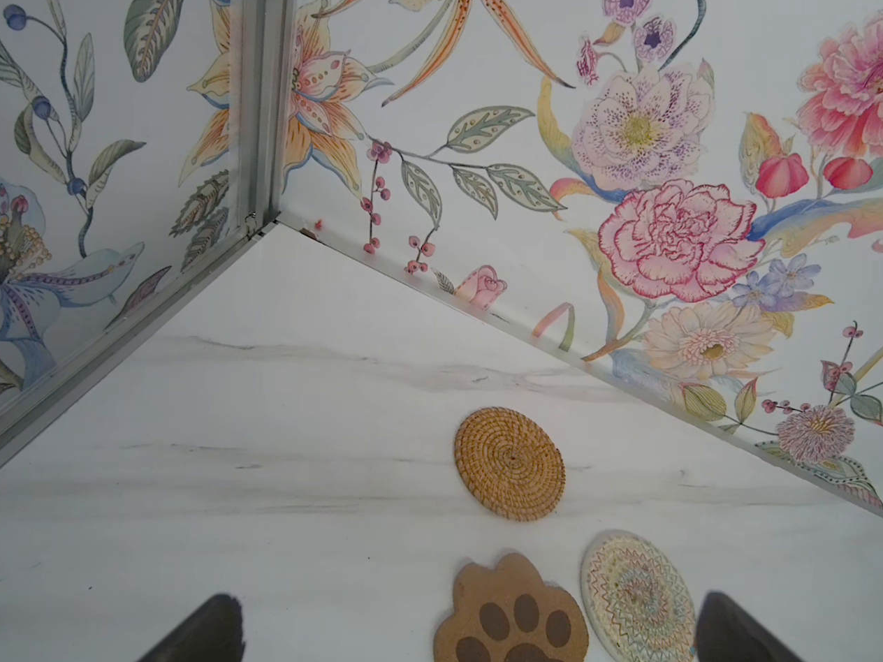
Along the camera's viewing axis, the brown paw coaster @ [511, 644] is 323 mm out.
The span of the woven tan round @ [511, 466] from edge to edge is 107 mm.
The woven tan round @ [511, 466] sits 421 mm from the camera.
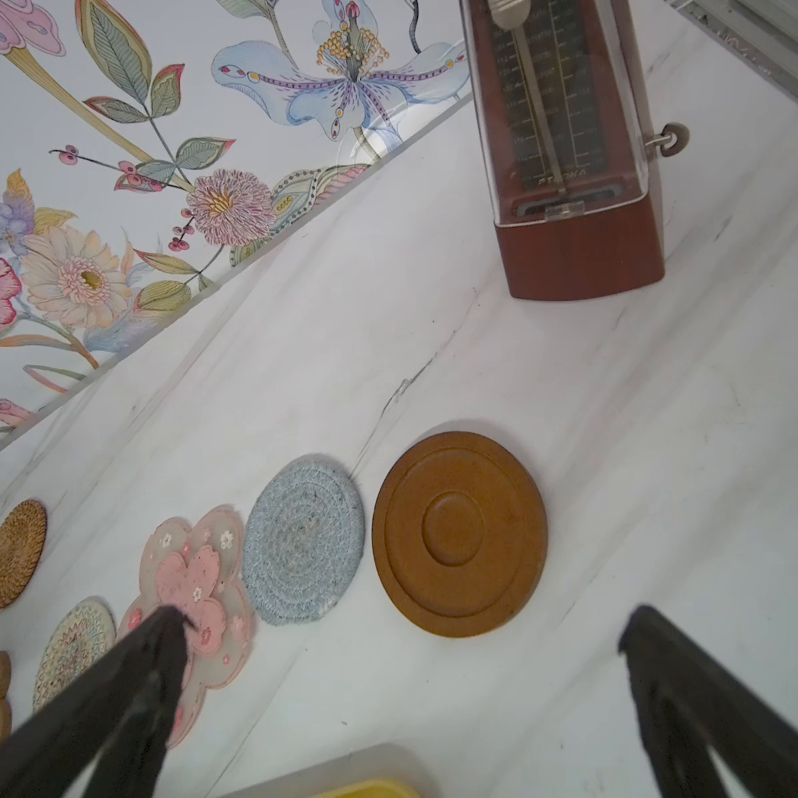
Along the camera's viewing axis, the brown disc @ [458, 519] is 267 mm out.
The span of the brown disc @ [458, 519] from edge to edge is 107 mm.
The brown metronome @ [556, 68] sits 189 mm from the camera.
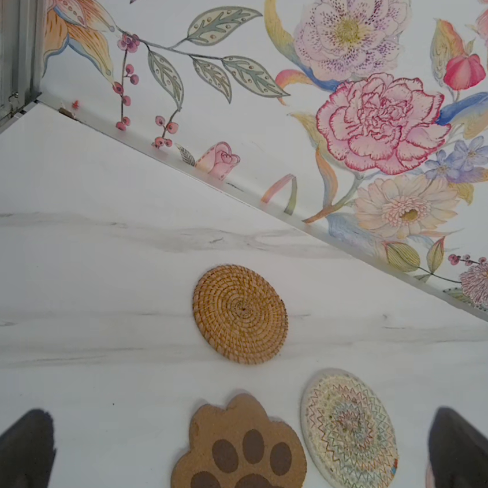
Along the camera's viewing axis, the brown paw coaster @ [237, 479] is 303 mm out.
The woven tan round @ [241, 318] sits 405 mm from the camera.
